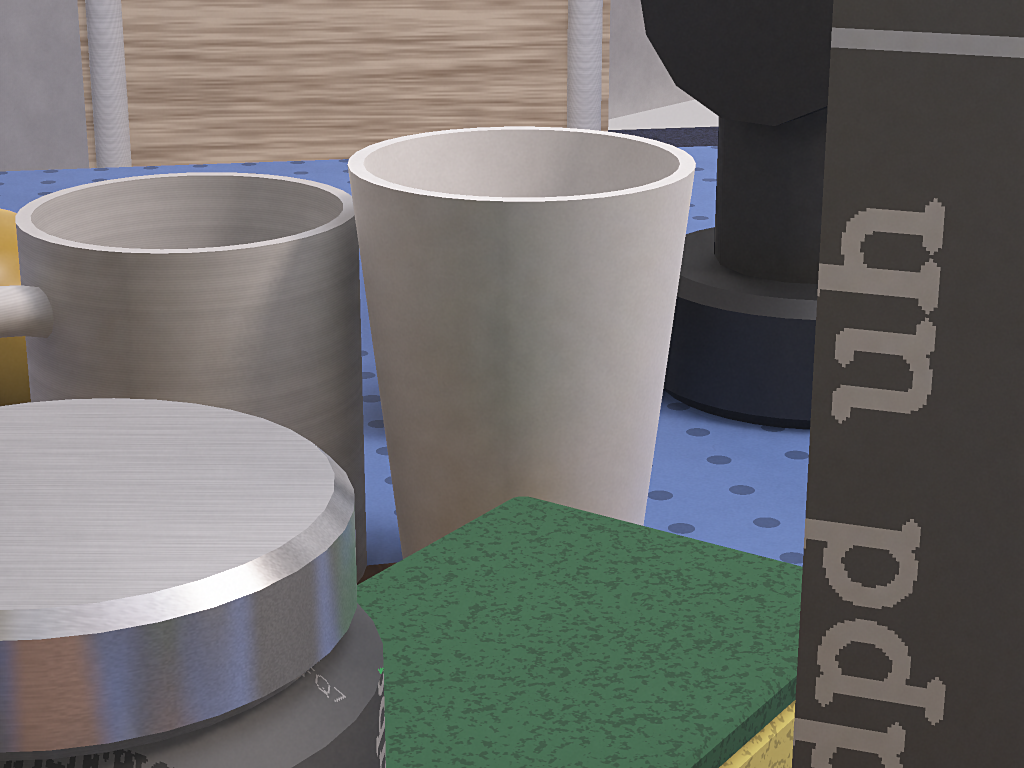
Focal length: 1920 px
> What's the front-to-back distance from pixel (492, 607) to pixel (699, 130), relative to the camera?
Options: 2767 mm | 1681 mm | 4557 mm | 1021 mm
4557 mm
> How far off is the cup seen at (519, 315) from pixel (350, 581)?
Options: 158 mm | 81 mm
158 mm
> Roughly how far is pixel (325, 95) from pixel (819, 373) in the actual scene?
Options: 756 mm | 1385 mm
1385 mm
